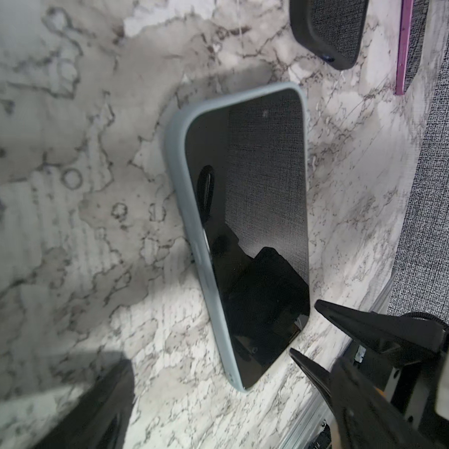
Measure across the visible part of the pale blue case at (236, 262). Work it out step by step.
True span ≈ 14.4 cm
Opposite edges: (232, 94), (240, 391)
Span in the image = sqrt((240 - 232)^2 + (391 - 94)^2) = 297 px
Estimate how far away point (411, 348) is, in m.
0.163
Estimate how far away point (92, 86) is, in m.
0.068
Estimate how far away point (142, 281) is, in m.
0.093
